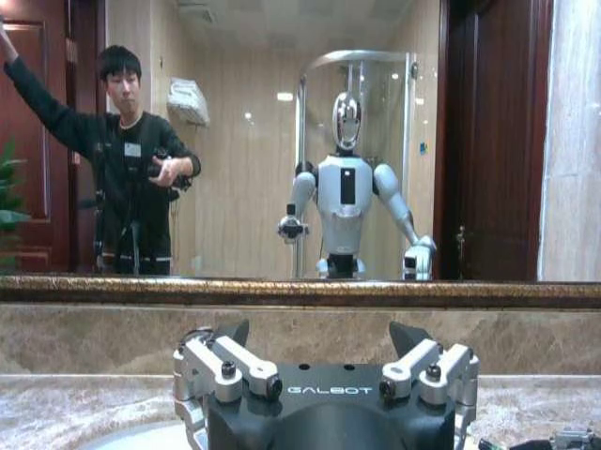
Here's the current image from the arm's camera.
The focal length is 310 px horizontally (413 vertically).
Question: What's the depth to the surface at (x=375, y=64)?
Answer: 2.49 m

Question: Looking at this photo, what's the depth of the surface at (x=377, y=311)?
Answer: 0.67 m

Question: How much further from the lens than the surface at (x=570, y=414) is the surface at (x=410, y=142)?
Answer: 0.96 m

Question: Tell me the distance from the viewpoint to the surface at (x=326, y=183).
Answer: 1.18 m

